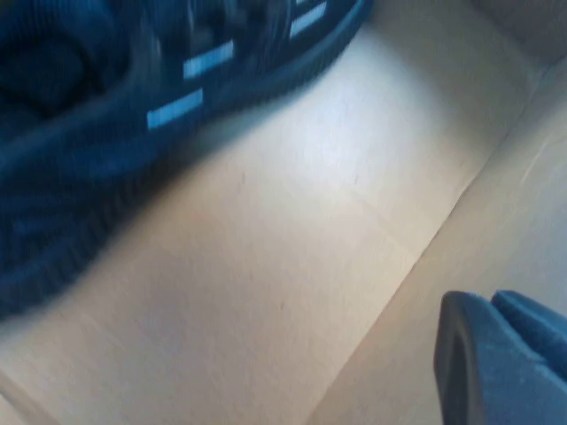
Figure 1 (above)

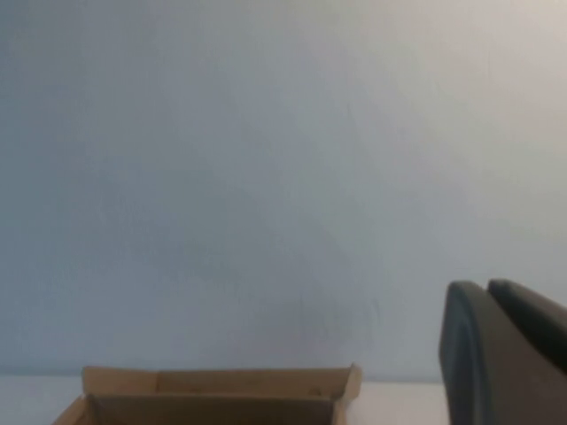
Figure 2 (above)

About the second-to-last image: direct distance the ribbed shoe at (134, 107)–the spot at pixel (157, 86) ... 1 centimeter
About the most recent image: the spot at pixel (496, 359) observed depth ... 8 centimeters
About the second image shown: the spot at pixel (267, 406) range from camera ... 61 centimeters
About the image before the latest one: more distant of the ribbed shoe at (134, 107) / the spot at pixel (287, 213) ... The spot at pixel (287, 213)
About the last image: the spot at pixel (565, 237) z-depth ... 71 centimeters
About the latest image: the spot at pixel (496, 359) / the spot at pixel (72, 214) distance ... 84 centimeters
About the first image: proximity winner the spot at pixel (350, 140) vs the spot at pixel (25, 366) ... The spot at pixel (25, 366)
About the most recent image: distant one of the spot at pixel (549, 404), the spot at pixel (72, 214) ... The spot at pixel (72, 214)
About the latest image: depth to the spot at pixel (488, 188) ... 71 centimeters
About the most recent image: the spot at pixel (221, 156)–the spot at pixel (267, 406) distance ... 35 centimeters
